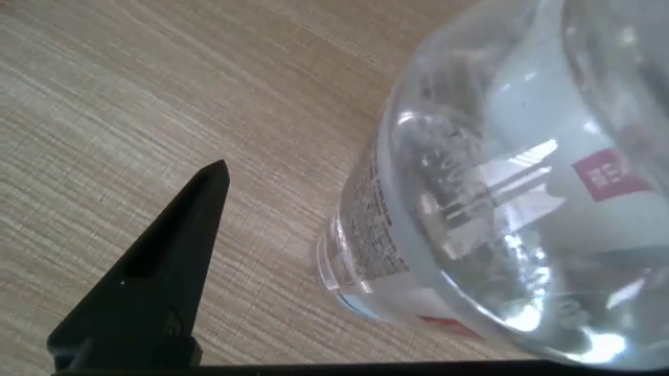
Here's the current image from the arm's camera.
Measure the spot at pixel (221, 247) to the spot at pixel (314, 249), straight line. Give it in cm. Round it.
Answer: 5 cm
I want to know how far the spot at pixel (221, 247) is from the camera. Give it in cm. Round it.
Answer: 18 cm
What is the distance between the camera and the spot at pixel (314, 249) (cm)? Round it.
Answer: 19 cm
